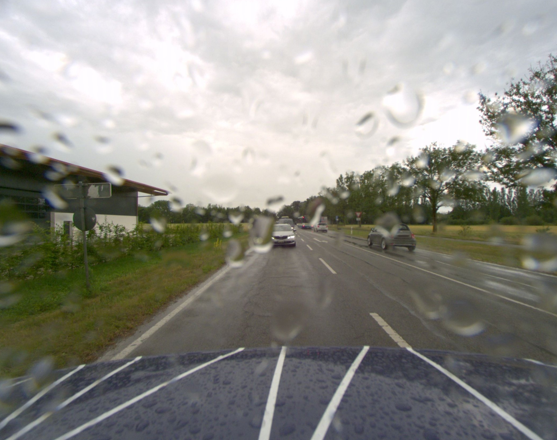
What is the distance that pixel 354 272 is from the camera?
7.50 metres

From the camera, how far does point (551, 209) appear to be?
15844mm

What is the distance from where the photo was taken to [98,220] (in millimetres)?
31830

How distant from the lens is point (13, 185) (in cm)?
2208

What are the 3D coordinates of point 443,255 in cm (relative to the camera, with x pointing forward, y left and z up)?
(1161, -812, -173)

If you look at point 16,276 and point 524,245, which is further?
point 524,245

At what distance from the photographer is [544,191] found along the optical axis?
16.8 m

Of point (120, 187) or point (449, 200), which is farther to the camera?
point (120, 187)

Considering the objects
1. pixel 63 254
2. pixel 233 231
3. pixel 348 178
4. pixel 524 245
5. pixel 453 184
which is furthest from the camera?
pixel 348 178

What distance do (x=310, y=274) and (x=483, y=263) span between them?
23.9 ft

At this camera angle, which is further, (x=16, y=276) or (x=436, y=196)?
(x=436, y=196)

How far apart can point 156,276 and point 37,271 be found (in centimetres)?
321

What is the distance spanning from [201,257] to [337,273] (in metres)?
7.78

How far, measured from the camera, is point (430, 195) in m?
28.6

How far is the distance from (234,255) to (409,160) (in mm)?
27489

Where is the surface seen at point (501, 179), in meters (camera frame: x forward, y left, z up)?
(16.14, -15.20, 2.73)

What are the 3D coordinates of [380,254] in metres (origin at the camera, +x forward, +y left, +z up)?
(11.86, -5.08, -1.70)

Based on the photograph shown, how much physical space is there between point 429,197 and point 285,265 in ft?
90.2

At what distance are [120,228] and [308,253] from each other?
8.98 m

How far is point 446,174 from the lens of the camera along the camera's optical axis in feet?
89.9

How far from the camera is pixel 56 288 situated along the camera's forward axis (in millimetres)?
7140

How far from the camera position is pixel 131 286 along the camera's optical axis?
7325 millimetres

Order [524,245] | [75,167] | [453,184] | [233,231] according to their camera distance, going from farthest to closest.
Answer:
[233,231], [453,184], [75,167], [524,245]
